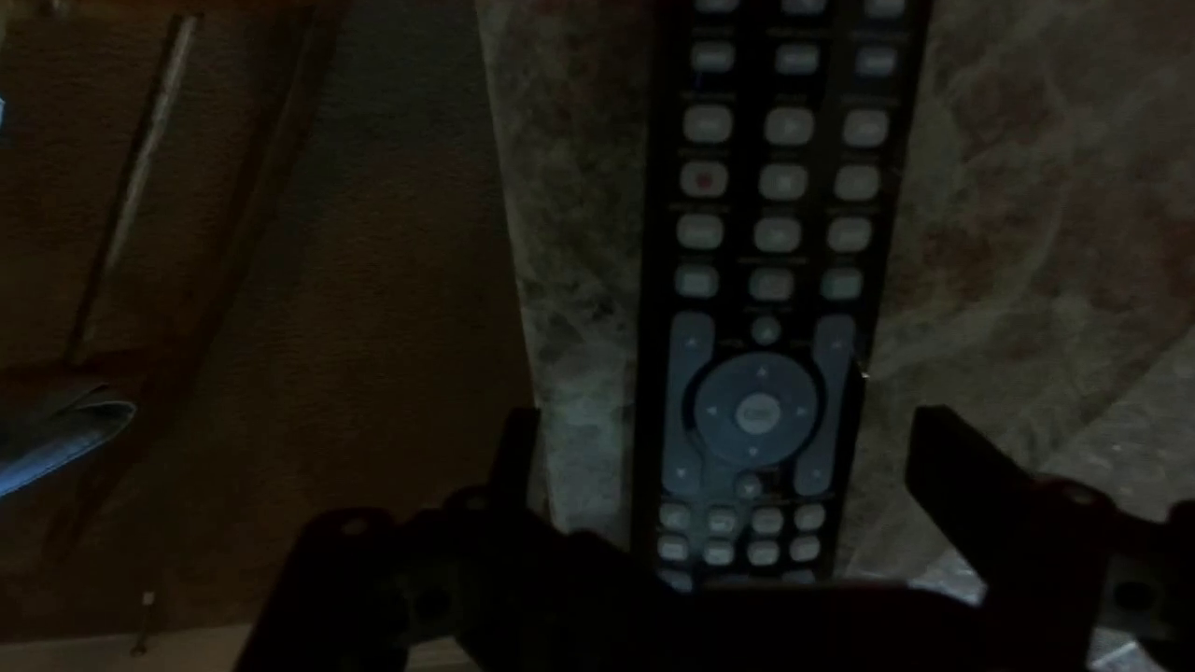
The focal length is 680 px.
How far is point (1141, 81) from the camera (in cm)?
14.7
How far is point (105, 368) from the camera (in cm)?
63.2
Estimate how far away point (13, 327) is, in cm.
74.4
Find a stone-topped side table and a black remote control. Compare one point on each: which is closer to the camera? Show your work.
Stone-topped side table: pixel (1028, 216), depth ~ 15.6 cm
Black remote control: pixel (758, 307), depth ~ 13.3 cm
Depths: 13.3 < 15.6
Closer to the camera: black remote control
